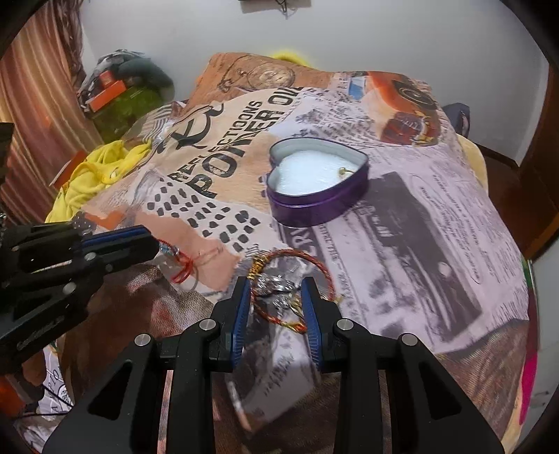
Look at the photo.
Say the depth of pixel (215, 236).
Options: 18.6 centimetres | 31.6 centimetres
18.6 centimetres
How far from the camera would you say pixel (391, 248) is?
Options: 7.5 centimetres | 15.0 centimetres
15.0 centimetres
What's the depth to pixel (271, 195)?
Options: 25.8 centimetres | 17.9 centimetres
17.9 centimetres
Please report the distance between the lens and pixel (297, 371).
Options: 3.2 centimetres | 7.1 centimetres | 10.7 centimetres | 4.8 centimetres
10.7 centimetres
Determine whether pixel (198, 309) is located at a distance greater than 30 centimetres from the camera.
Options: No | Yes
No
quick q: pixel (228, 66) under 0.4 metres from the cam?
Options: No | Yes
No
